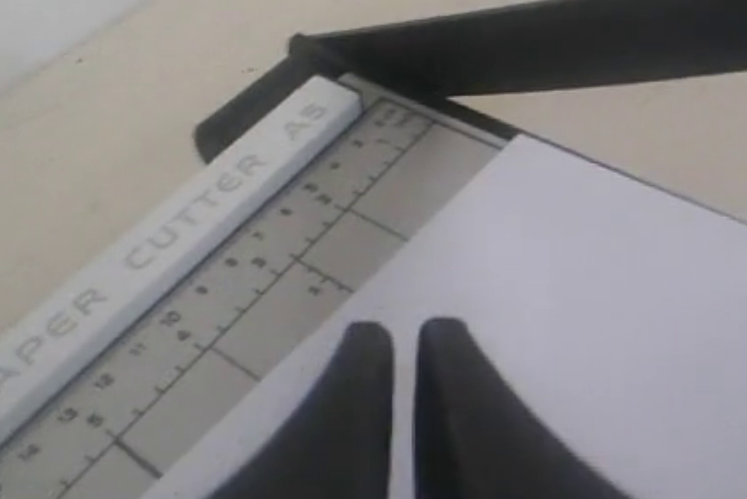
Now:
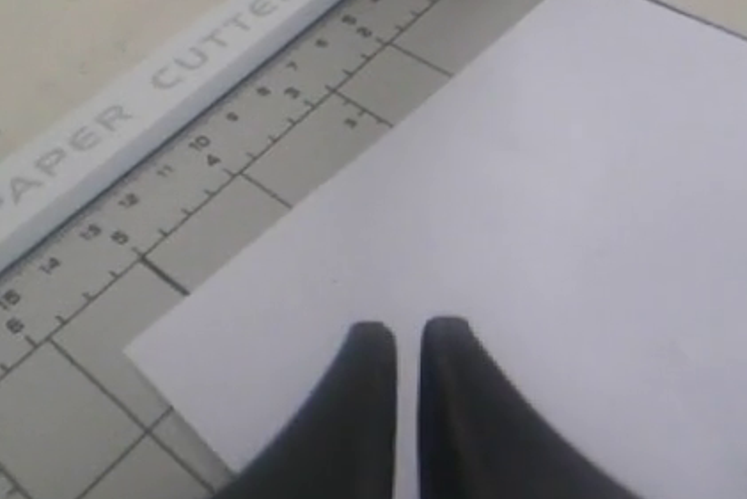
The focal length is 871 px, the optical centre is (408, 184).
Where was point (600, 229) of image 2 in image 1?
[547, 392]
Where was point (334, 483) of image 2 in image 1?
on the gripper
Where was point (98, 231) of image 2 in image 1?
[75, 415]
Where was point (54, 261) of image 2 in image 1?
[32, 448]
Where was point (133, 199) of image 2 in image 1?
[108, 380]
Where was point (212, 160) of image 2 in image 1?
[182, 336]
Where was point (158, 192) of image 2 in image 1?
[132, 371]
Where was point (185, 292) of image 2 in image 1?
[158, 474]
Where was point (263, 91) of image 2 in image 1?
[231, 262]
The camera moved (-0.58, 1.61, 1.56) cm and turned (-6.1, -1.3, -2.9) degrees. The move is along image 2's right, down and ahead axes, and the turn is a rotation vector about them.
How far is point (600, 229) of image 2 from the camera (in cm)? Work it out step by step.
Same point in image 1: (547, 392)
Lens distortion: small
With the camera's turn undone = (547, 392) rotated by (6.1, 1.3, 2.9) degrees = (556, 304)
Disparity in y = 304 - 229 = 75 px
Pixels from centre = 304 - 184 = 120 px
Depth = (focal length · move down - pixels from centre · move ahead) / disparity = (871 · 1.61 - 120 · 1.56) / 75 = (1402.31 - 187.2) / 75 = 1215.11 / 75 = 16.2 cm
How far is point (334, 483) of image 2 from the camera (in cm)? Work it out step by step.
Same point in image 1: it moves with the camera, so can't triangulate
Depth by eye ≈ 7.4 cm
